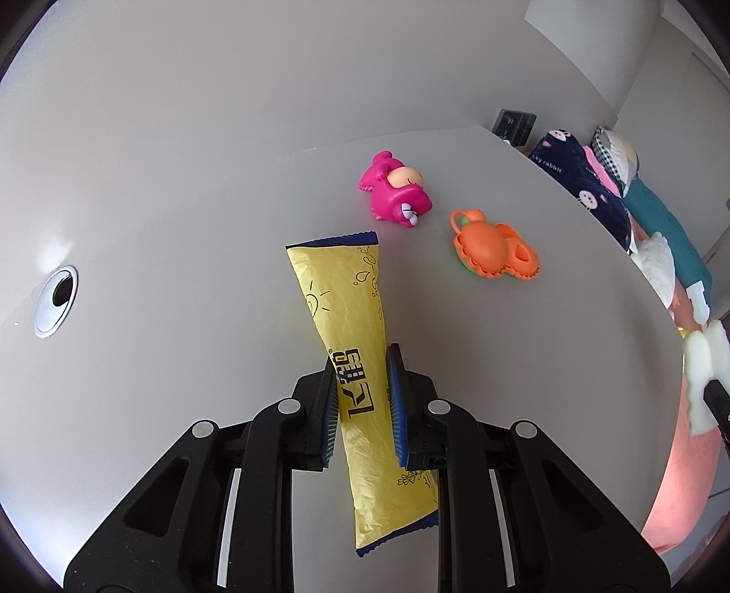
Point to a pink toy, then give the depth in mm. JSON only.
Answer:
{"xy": [395, 194], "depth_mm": 173}

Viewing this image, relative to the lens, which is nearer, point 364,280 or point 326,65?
point 364,280

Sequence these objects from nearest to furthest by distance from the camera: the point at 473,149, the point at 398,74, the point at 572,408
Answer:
the point at 572,408
the point at 398,74
the point at 473,149

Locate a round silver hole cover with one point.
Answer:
(56, 297)

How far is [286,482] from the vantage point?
5.4cm

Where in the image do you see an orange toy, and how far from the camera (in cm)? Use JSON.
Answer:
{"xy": [495, 251], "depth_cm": 16.9}

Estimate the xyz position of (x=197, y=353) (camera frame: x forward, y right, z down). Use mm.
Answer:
(125, -88, 32)

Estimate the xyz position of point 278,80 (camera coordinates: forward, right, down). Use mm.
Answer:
(166, -68, -164)

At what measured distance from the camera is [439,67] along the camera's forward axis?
23.7 cm

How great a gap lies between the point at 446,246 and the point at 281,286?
118mm

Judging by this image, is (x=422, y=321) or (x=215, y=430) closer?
(x=215, y=430)

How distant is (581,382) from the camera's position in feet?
0.496

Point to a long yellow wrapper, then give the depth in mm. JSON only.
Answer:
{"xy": [351, 319], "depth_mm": 109}

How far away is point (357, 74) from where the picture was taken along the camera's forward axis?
0.200 metres

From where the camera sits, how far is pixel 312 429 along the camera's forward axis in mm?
72

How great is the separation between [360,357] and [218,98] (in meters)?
0.200

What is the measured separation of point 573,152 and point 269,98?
22.97 inches

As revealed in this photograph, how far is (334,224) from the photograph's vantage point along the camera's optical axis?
0.623ft

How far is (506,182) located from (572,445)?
27.2 centimetres

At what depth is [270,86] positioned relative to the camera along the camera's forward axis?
0.167 meters

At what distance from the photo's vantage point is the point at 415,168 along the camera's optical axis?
0.252 m
